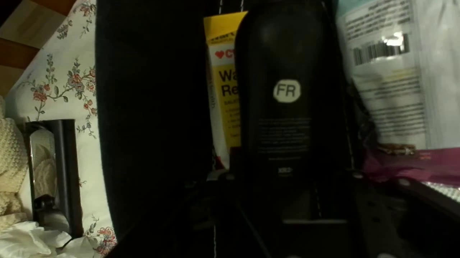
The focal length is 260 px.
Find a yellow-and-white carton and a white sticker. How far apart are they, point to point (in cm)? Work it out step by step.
Yellow-and-white carton: pixel (223, 96), depth: about 16.2 cm
White sticker: pixel (287, 91), depth: about 13.4 cm
Offset across the image: about 3.3 cm
Depth offset = 16.2 - 13.4 = 2.8 cm
Straight-line distance = sqrt(offset across the image^2 + depth offset^2) = sqrt(3.3^2 + 2.8^2) = 4.3 cm
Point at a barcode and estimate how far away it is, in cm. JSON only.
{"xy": [381, 49], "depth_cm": 12.4}
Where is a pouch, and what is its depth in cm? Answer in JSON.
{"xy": [399, 93], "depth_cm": 12.6}
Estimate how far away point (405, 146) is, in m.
0.13
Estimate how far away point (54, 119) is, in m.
0.32
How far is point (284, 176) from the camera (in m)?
0.14
